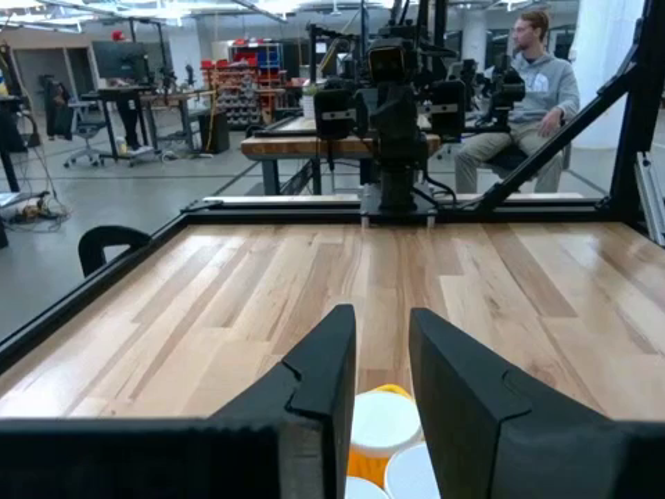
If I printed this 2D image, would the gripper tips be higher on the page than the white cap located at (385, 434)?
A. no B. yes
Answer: B
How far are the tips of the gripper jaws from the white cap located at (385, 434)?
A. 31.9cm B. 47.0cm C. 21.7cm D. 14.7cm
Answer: D
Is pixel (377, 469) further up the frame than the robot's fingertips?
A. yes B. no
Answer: B
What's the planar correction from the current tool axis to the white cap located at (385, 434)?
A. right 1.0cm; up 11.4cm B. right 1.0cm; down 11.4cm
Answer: B
